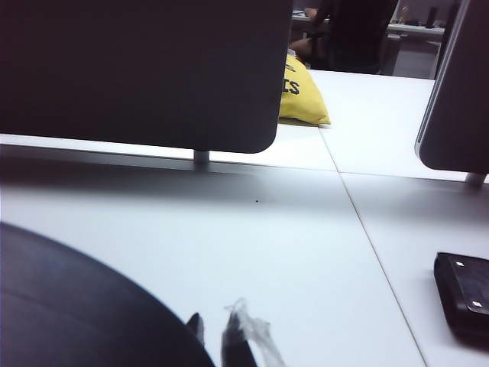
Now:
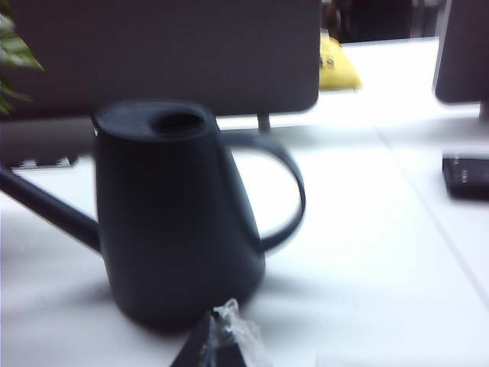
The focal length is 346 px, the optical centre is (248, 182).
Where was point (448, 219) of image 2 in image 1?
out of view
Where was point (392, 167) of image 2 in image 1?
[366, 258]
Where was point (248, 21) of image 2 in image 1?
[190, 22]
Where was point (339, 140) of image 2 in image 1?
[297, 200]
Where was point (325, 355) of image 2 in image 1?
out of view
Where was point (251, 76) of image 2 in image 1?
[189, 97]
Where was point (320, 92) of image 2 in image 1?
[280, 124]
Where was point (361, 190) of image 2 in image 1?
[323, 299]
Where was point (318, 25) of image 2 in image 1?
[286, 44]
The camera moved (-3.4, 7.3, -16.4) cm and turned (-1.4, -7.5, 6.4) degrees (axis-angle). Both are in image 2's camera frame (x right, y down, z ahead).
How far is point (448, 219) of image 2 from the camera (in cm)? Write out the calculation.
Match in image 1: out of view, so can't triangulate
Depth by eye ≈ 39.0 cm
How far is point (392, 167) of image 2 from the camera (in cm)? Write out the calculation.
Match in image 1: (366, 258)
Lens distortion: small
Without the rotation = (366, 258) rotated by (1.4, 7.5, -6.4) degrees = (426, 236)
Disparity in y = 236 − 167 = 69 px
Pixels from centre = 236 − 182 = 54 px
Depth = (focal length × move down − pixels from centre × move ahead) ÷ disparity = (346 × 7.3 − 54 × (-16.4)) ÷ 69 = (2525.8 − (-885.6)) ÷ 69 = 3411.4 ÷ 69 = 49.4 cm
